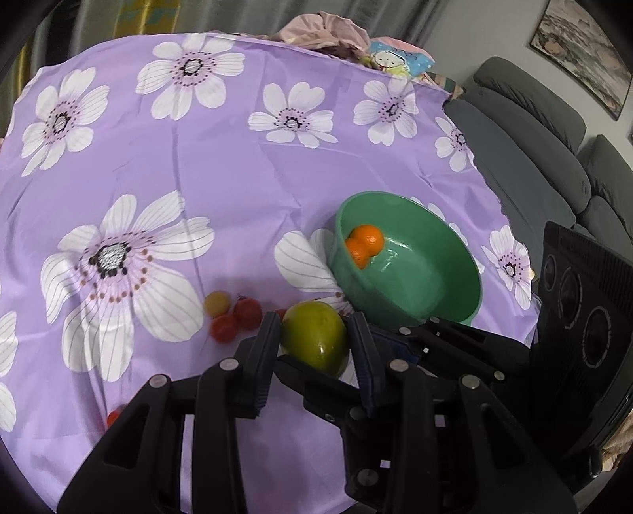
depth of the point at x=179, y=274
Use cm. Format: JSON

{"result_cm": 22.0}

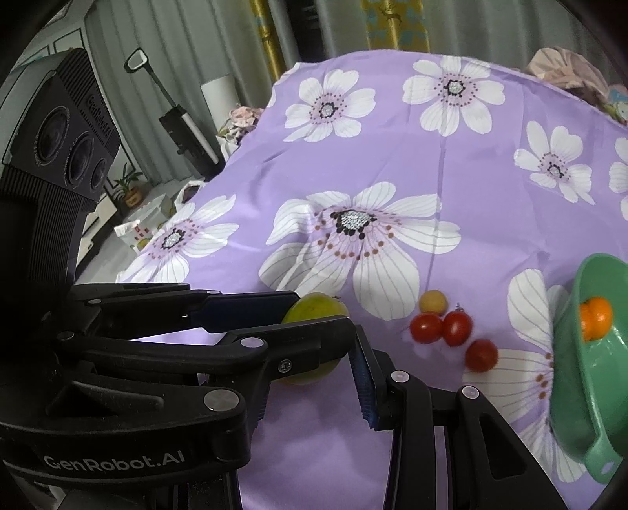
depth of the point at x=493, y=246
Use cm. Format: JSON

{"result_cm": 19.8}

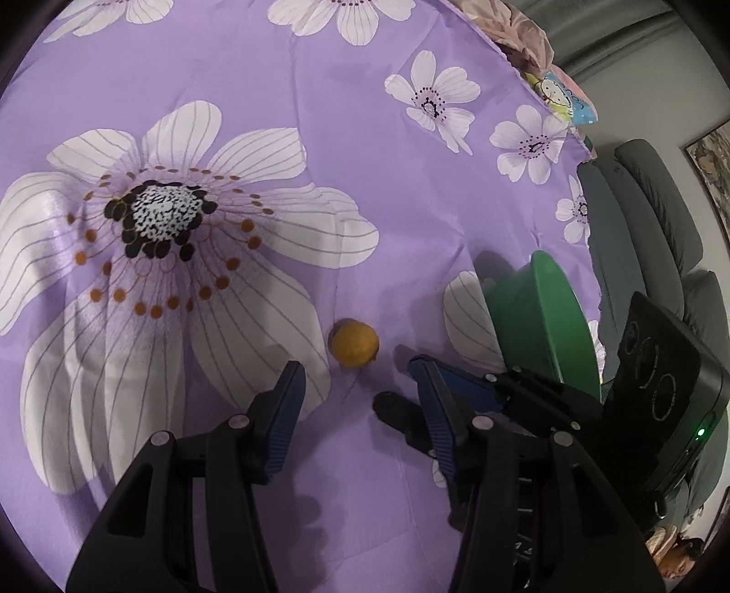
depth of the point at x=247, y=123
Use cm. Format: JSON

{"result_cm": 16.9}

